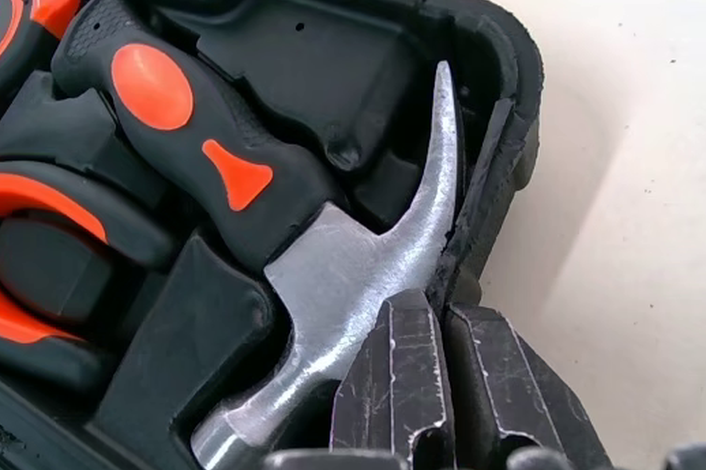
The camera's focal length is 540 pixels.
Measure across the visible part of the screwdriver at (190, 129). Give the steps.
Real size ~ 2.8 cm
Edges: (154, 167), (231, 88)
Size in pixels = sqrt((231 - 154)**2 + (167 - 88)**2) = 110 px
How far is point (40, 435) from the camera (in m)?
0.107
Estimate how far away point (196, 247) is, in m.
0.129
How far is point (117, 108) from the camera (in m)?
0.137
